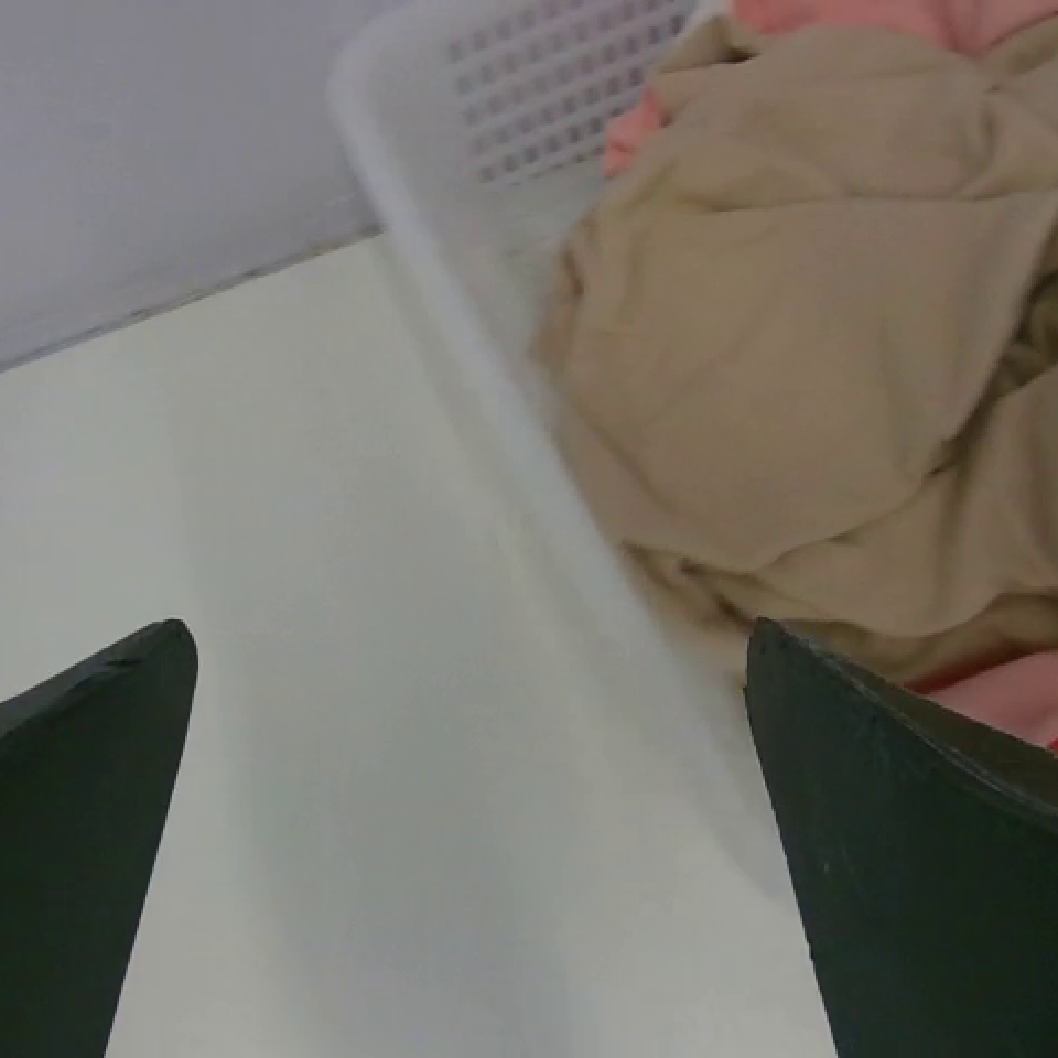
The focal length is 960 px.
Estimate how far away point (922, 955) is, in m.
0.09
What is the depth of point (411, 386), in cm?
41.9
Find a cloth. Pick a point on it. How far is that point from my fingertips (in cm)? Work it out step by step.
Where the fingertips would meet: at (468, 642), depth ≈ 14.9 cm
Cloth: at (937, 265), depth ≈ 28.9 cm
Forward = object depth - fingertip depth = 28.9 - 14.9 = 14.0 cm
Right of the fingertips ≈ 14.2 cm
Down from the fingertips ≈ -9.9 cm
Total distance = √(forward² + right² + down²) = √(14.0² + 14.2² + (-9.9)²) = 22.3 cm
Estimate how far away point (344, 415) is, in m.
0.42
